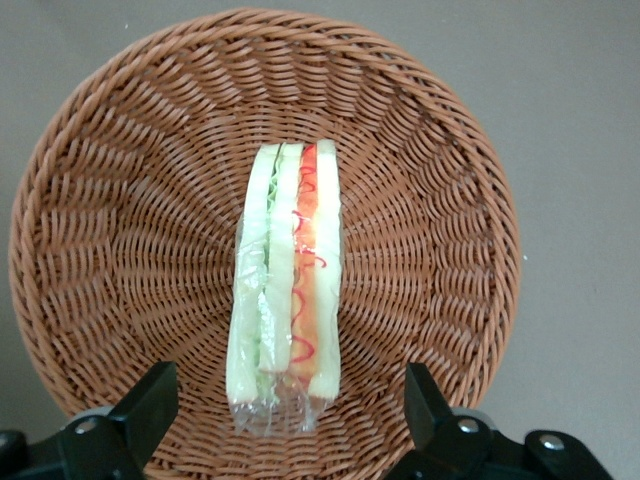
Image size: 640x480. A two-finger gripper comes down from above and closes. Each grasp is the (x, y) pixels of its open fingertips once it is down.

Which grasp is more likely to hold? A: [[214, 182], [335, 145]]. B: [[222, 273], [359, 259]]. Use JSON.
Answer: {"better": "B", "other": "slips"}

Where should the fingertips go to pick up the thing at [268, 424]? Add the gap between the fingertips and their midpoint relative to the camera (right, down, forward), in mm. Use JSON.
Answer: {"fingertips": [[216, 282], [364, 275]], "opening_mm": 74, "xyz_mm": [-16, 17, 192]}

